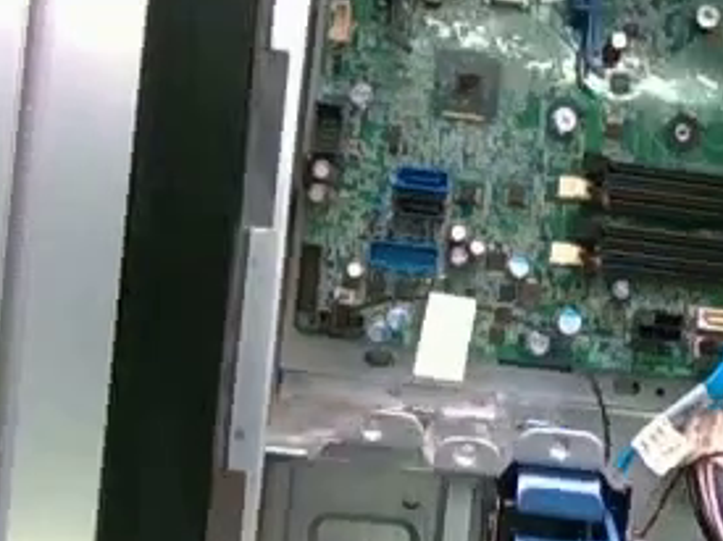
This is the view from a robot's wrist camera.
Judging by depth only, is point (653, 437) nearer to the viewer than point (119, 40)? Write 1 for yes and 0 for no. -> 1
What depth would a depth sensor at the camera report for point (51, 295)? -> roughly 37.4 centimeters
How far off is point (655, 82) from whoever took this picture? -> roughly 33.8 centimeters
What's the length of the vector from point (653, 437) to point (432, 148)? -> roughly 11.9 centimeters
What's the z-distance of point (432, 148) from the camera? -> roughly 34.3 centimeters
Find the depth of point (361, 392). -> roughly 34.5 centimeters
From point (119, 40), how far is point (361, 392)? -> roughly 14.5 centimeters
